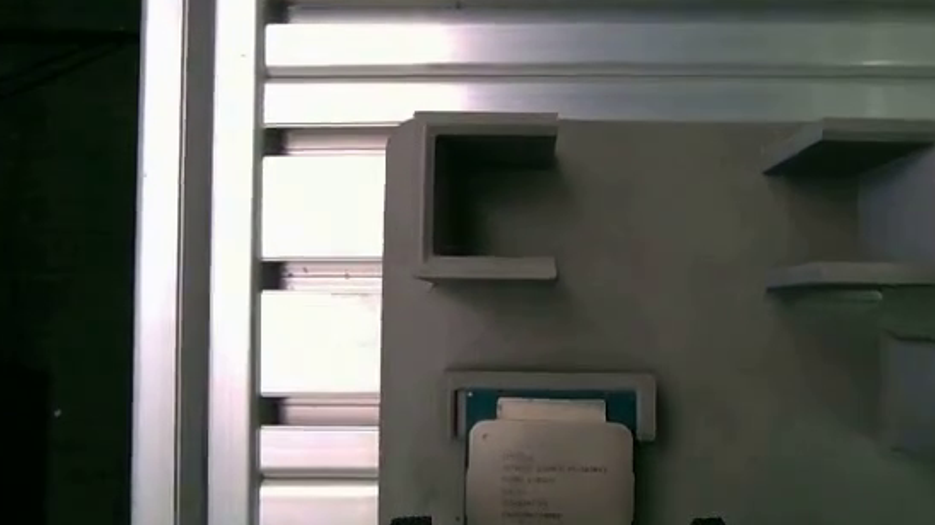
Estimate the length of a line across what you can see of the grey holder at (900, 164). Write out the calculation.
Real span ~ 3.8 cm
Opposite edges: (862, 120), (867, 286)
Span in pixels = sqrt((867 - 862)**2 + (286 - 120)**2) = 166 px
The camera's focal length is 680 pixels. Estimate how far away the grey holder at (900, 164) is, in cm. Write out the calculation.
Distance = focal length * real span / span in pixels = 680 * 3.8 / 166 = 15.6 cm
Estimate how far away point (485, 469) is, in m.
0.175
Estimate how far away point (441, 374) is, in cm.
19.1
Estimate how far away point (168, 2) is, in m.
0.203
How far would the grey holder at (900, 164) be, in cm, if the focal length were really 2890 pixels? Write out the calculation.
Distance = focal length * real span / span in pixels = 2890 * 3.8 / 166 = 66.2 cm
